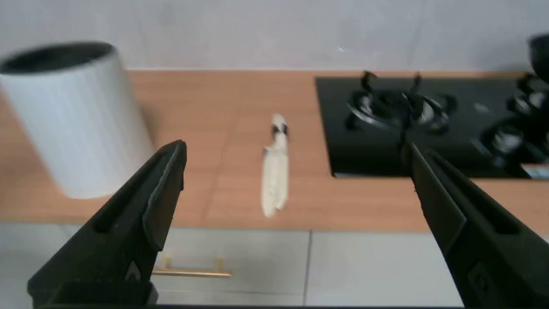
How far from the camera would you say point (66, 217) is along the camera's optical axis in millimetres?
429

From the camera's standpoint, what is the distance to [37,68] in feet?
1.274

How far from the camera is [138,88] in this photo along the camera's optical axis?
2.488 feet

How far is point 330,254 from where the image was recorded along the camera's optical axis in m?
0.504

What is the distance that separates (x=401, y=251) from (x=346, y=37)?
24.36 inches

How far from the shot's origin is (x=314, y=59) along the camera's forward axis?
88.4cm

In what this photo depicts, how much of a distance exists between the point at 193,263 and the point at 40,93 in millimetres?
361

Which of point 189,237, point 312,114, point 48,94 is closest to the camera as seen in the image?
point 48,94

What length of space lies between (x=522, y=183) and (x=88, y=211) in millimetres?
711

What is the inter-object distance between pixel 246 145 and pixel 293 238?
0.201m

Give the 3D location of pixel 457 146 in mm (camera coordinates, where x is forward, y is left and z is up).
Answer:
(569, -366, 16)

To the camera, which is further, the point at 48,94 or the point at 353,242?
the point at 353,242

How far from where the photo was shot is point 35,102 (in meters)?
0.344

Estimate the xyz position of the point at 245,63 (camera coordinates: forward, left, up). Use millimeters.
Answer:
(896, 92, 285)

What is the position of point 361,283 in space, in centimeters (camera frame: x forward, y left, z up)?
(58.0, -17.7, -26.2)

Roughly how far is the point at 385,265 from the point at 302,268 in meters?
0.155

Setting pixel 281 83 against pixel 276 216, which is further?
pixel 281 83

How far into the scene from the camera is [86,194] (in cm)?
44.0

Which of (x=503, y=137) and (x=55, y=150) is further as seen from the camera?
(x=503, y=137)

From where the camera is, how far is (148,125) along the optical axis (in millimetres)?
618

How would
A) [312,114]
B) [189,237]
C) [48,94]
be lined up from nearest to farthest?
[48,94], [189,237], [312,114]

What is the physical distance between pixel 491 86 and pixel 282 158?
2.241 feet

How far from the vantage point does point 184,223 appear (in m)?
0.421
